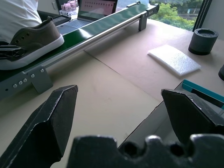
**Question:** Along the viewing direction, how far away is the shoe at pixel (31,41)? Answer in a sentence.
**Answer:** The range from the camera to the shoe at pixel (31,41) is 11.9 inches.

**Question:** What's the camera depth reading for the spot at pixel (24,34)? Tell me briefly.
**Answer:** The depth of the spot at pixel (24,34) is 11.3 inches.

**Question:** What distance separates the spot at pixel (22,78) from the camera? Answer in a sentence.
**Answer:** Looking through the camera, the spot at pixel (22,78) is about 11.3 inches away.

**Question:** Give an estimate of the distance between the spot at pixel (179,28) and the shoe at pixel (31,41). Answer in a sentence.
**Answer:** The Euclidean distance from the spot at pixel (179,28) to the shoe at pixel (31,41) measures 22.0 inches.

